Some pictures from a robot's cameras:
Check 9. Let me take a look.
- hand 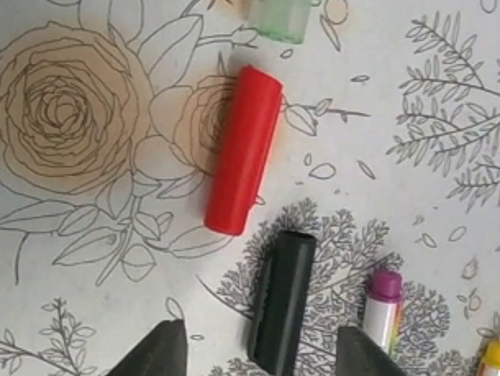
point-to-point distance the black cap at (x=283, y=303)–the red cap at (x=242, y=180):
3.9 centimeters
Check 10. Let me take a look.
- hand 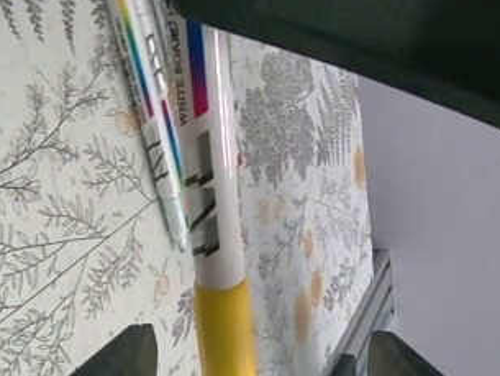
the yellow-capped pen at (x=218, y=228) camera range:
12.8 centimeters
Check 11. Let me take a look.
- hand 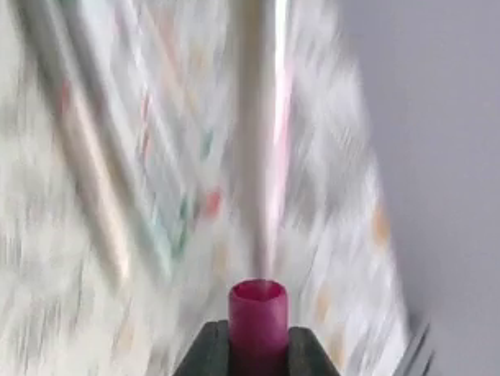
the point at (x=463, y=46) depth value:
65.2 centimeters
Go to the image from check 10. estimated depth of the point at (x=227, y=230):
12.9 centimeters
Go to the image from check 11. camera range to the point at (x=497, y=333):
69.8 centimeters
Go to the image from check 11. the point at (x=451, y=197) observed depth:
68.7 centimeters
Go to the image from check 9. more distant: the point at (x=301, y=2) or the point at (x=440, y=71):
the point at (x=440, y=71)
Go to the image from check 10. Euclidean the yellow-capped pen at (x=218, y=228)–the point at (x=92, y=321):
16.2 centimeters
